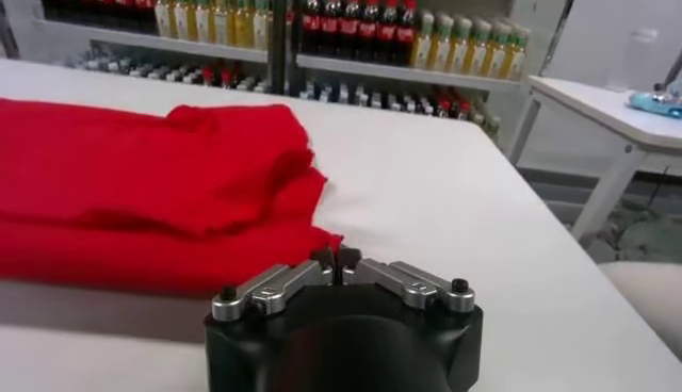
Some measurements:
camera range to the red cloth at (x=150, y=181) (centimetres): 33
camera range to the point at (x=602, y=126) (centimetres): 88
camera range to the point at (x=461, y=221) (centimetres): 37
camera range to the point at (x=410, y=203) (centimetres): 39
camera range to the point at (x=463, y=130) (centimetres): 62
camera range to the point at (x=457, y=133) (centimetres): 60
